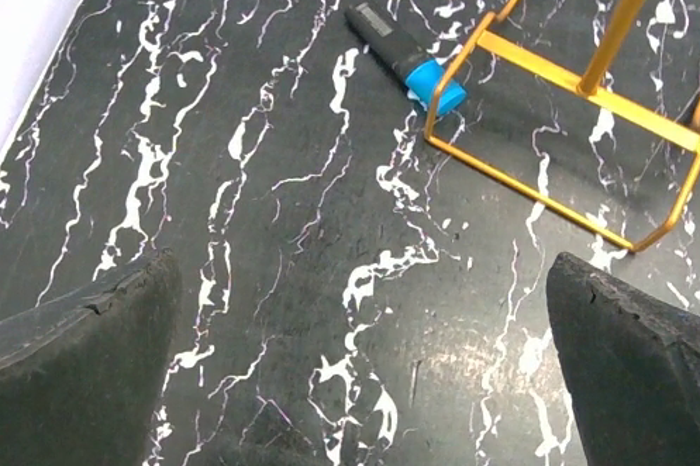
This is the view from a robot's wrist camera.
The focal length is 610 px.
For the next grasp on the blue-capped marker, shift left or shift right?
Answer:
Right
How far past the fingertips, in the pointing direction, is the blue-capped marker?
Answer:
Around 240mm
